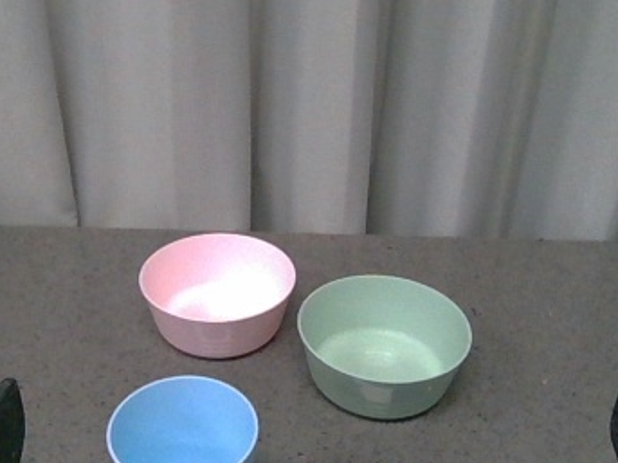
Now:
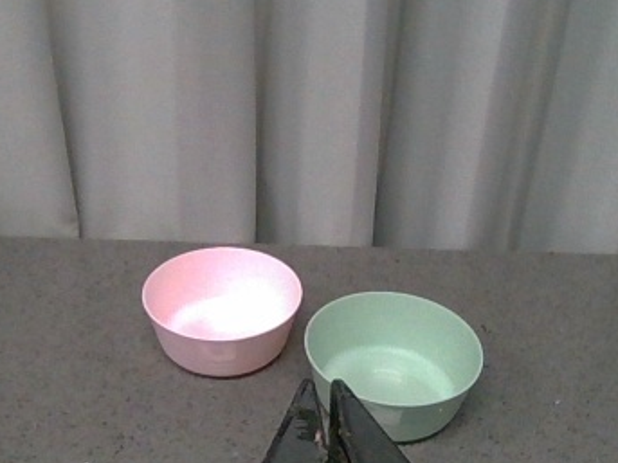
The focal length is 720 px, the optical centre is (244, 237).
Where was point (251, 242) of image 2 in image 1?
[246, 229]
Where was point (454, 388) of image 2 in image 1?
[443, 367]
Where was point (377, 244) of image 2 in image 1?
[370, 231]
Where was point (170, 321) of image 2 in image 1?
[167, 304]
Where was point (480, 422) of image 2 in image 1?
[469, 400]
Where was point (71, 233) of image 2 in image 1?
[69, 221]
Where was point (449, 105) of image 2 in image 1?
[440, 94]
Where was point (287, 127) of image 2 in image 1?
[281, 116]
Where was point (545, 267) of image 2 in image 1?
[534, 253]
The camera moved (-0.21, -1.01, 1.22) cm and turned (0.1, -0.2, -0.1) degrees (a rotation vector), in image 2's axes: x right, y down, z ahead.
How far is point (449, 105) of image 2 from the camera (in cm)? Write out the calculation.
In image 1: (440, 94)
Lens distortion: small
With the camera's turn undone = (440, 94) rotated by (-0.1, 0.2, 0.1) degrees = (443, 96)
Parallax in y = 96 − 105 = -9 px, too small to triangulate
Depth ≈ 64.1 cm
